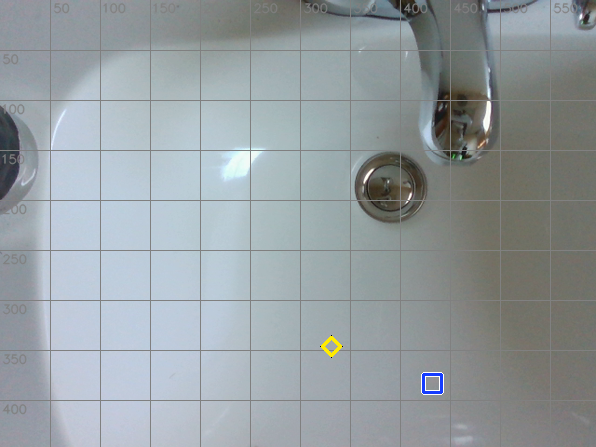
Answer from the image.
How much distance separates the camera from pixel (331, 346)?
344mm
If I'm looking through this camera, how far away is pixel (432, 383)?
342mm
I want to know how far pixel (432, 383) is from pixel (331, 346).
64mm
